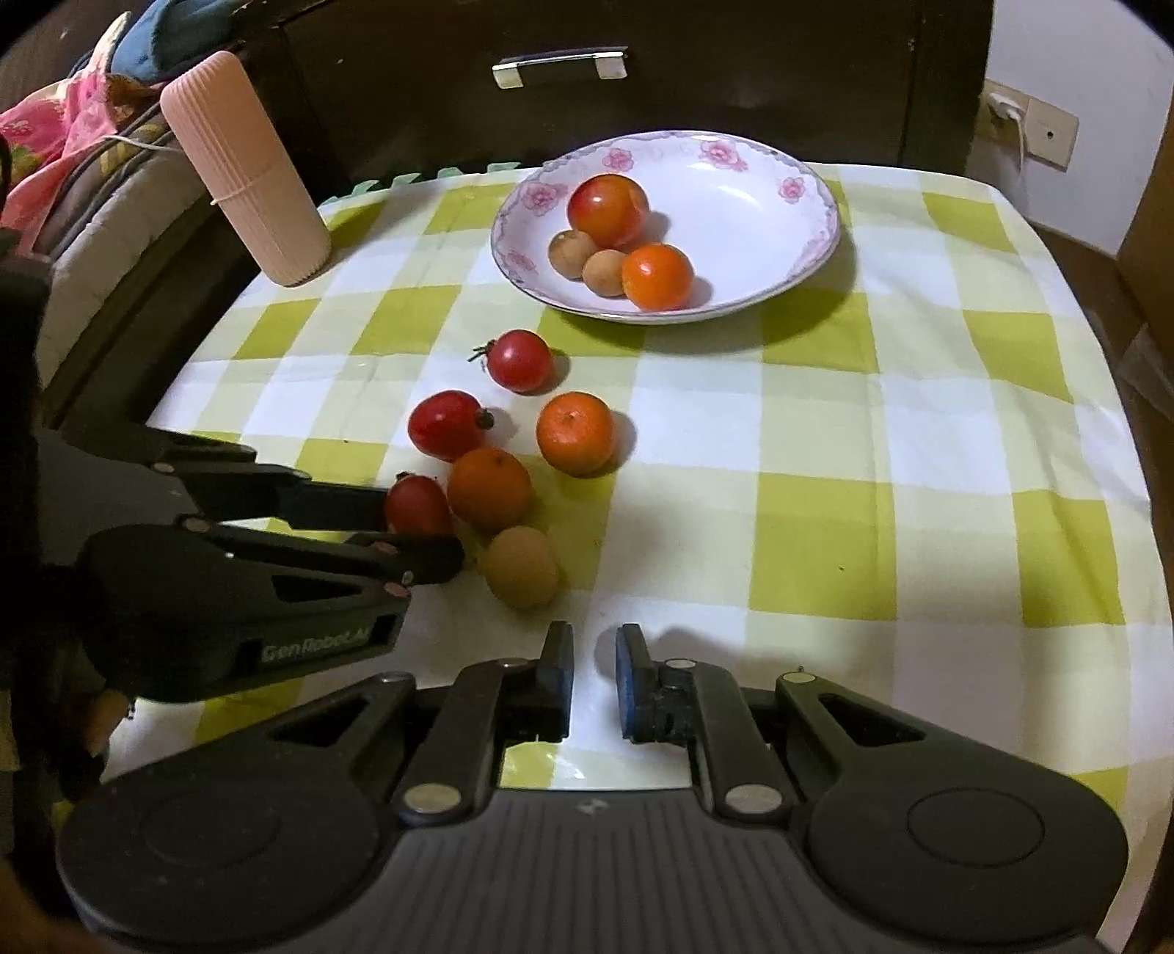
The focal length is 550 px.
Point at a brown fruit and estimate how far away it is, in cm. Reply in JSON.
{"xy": [523, 566], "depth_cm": 19.2}
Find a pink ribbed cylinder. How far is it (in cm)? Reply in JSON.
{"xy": [246, 165], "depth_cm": 24.1}
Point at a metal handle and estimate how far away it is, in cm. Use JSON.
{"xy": [563, 66], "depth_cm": 26.4}
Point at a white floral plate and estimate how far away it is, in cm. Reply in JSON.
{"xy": [808, 221], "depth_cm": 24.3}
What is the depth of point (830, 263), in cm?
25.5
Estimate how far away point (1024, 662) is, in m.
0.15
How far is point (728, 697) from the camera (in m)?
0.09
